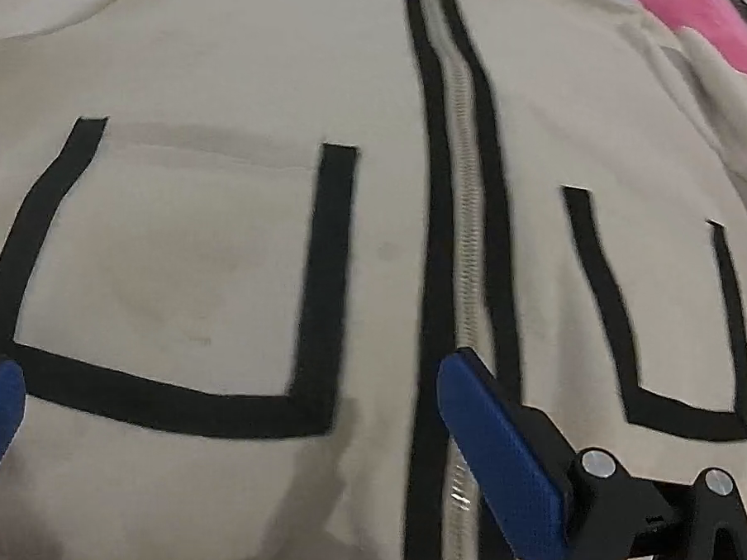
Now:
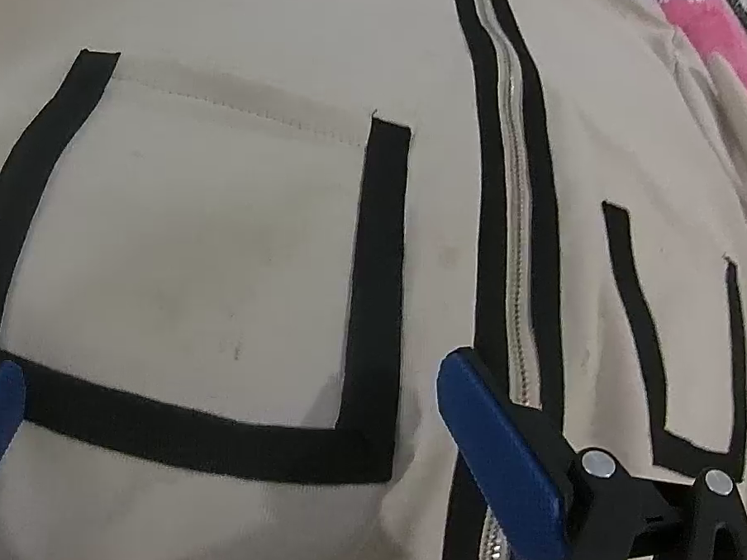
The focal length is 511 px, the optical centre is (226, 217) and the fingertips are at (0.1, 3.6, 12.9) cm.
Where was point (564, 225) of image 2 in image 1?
[516, 212]
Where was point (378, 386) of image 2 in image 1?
[324, 359]
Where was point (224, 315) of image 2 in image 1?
[195, 312]
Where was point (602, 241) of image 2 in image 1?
[561, 222]
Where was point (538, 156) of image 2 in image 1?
[488, 155]
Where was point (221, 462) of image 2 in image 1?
[195, 425]
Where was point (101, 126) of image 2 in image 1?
[94, 176]
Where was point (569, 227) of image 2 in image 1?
[522, 213]
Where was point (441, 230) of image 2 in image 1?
[382, 228]
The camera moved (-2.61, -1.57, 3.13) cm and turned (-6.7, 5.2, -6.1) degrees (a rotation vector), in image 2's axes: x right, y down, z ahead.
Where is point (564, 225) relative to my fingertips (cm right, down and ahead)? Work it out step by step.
Match in image 1: (516, 212)
Lens distortion: too large to triangulate
Depth ≈ 16.2 cm
Right of the camera ≈ 12.7 cm
Down from the camera ≈ 0.3 cm
Offset = (right, down, depth) - fingertips = (12.7, 0.3, 16.2) - (0.1, 3.6, 12.9) = (12.6, -3.3, 3.3) cm
Between the fingers? no
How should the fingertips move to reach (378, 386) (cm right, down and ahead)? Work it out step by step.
Match in image 1: (324, 359)
Lens distortion: significant, but it mostly cancels in the depth
With the camera's turn undone = (324, 359) rotated by (6.7, -5.2, 6.1) degrees = (263, 302)
Shift in x = 263 - 378 = -115 px
Pixels from centre = 263 - 226 = 37 px
Depth = (focal length · move right - pixels from centre · move ahead) / shift = (511 · (-2.61) - 37 · 3.13) / (-115) = (-1333.71 - 115.81) / (-115) = -1449.52 / (-115) = 12.6 cm
Right of the camera ≈ 4.0 cm
Down from the camera ≈ 4.5 cm
Offset = (right, down, depth) - fingertips = (4.0, 4.5, 12.6) - (0.1, 3.6, 12.9) = (3.9, 0.9, -0.3) cm
Between the fingers? maybe
